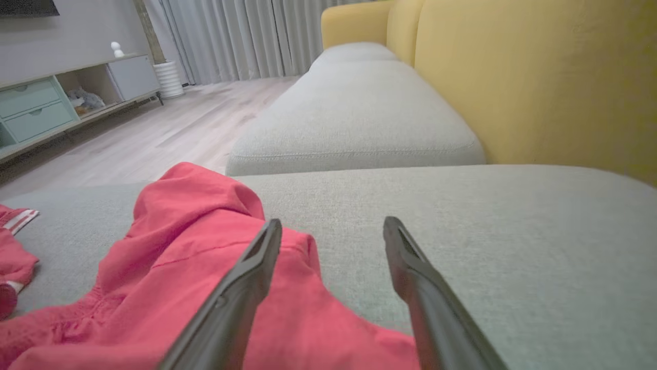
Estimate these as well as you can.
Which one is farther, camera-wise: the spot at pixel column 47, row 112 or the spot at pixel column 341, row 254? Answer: spot at pixel column 47, row 112
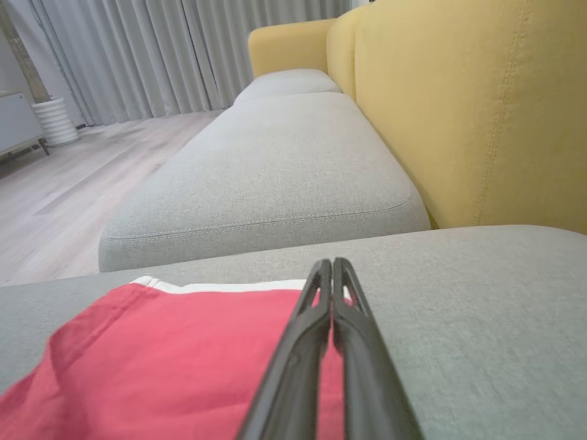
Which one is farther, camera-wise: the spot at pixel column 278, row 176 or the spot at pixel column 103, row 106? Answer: spot at pixel column 103, row 106
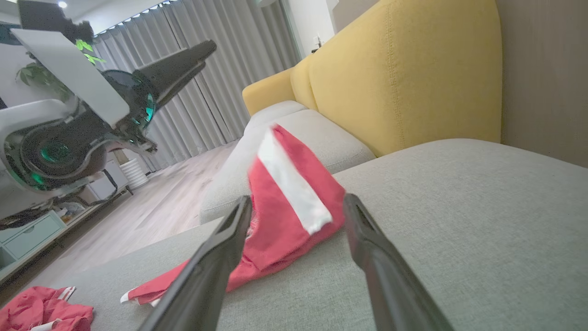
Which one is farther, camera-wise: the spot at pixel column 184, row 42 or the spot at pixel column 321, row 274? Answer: spot at pixel column 184, row 42
